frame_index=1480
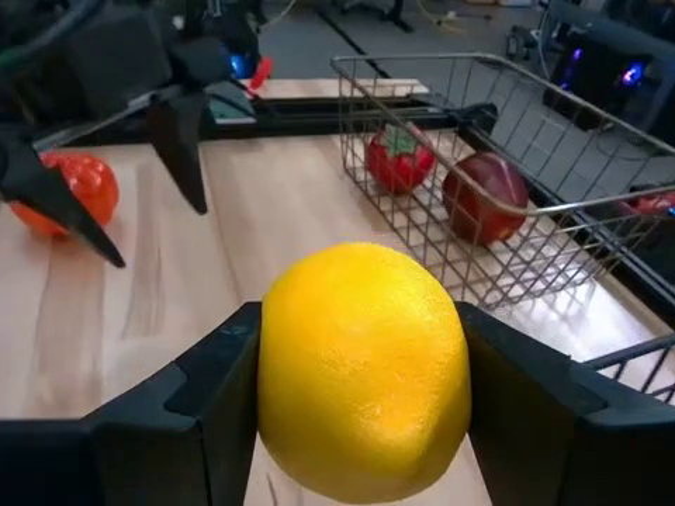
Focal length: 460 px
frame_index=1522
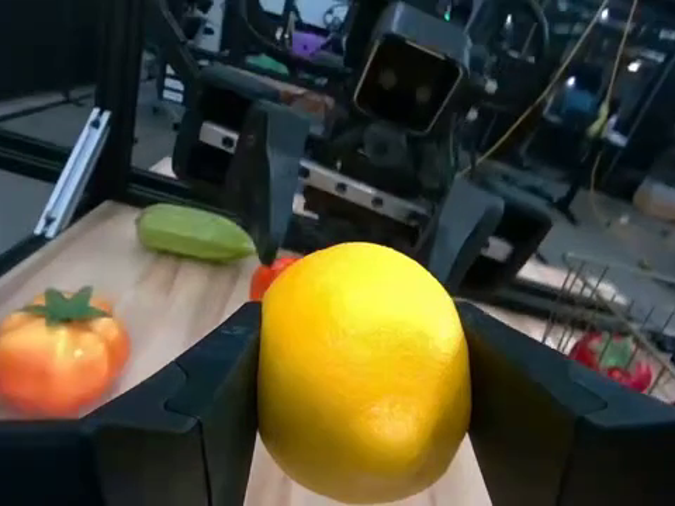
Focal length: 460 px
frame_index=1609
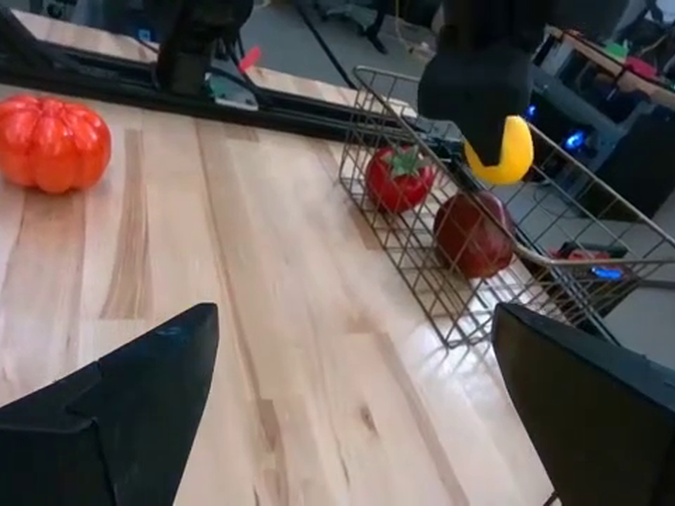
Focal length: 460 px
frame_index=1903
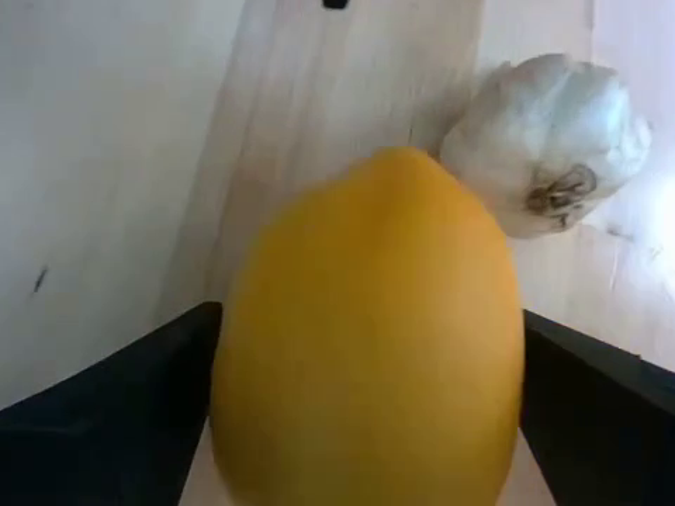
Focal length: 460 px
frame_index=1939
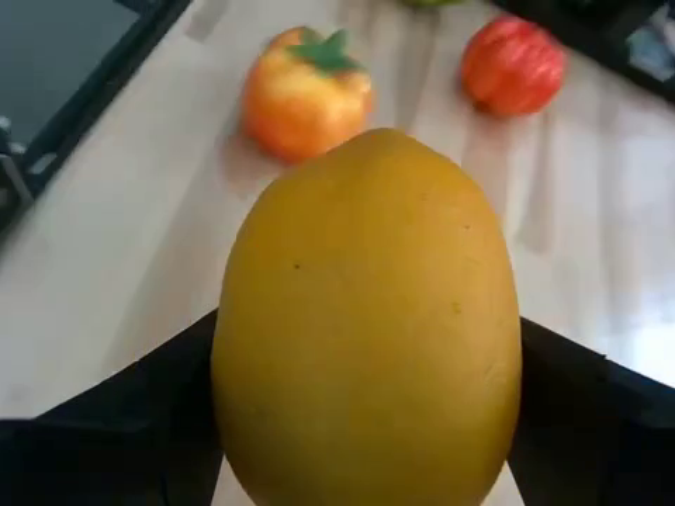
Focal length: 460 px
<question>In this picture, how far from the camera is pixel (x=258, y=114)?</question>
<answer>About 26.0 cm</answer>
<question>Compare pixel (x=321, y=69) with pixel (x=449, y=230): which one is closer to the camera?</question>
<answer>Pixel (x=449, y=230)</answer>
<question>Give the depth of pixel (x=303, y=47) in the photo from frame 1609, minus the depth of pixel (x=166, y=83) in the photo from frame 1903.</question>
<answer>330.5 cm</answer>
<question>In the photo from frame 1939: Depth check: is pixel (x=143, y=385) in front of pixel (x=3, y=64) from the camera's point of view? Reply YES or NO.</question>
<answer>YES</answer>
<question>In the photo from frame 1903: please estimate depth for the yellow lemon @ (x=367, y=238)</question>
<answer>About 7.8 cm</answer>
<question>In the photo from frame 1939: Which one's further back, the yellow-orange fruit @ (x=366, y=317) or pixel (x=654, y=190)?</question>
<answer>Pixel (x=654, y=190)</answer>
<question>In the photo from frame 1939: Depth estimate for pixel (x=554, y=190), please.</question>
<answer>About 38.2 cm</answer>
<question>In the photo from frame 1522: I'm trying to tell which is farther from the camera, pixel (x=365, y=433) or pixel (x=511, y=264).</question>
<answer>Pixel (x=511, y=264)</answer>
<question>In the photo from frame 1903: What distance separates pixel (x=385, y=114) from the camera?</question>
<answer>About 13.9 cm</answer>
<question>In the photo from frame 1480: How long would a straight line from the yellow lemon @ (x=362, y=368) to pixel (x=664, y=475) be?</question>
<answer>About 4.4 cm</answer>
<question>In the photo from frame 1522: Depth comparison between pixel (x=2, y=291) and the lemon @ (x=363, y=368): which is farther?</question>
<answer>Pixel (x=2, y=291)</answer>
